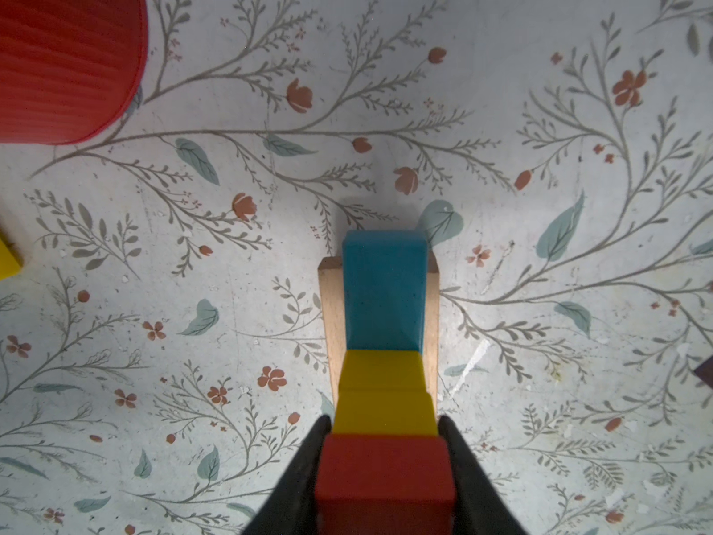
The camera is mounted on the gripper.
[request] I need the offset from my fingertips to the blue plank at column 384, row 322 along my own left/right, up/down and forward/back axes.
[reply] right: 1 millimetre, up: 19 millimetres, forward: 28 millimetres
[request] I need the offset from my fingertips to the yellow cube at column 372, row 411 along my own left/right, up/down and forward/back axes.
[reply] left: 3 millimetres, up: 13 millimetres, back: 2 millimetres
